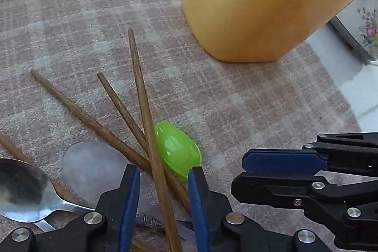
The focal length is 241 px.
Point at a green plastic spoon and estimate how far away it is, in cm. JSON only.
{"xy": [174, 148], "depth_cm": 14.9}
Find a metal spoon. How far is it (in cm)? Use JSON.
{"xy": [13, 189], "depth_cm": 10.7}
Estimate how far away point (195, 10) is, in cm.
20.2
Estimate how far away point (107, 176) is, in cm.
14.0
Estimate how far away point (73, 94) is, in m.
0.16
